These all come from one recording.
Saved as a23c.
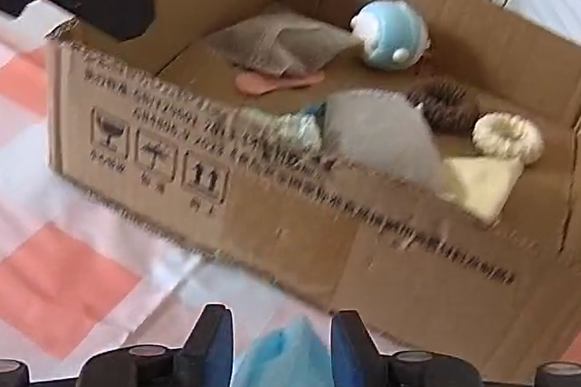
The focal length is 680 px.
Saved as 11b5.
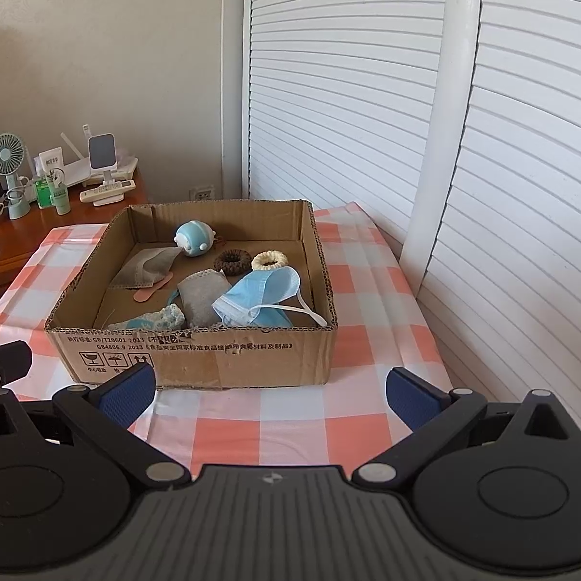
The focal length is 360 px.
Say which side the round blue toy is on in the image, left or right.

Left

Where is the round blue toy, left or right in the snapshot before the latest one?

Right

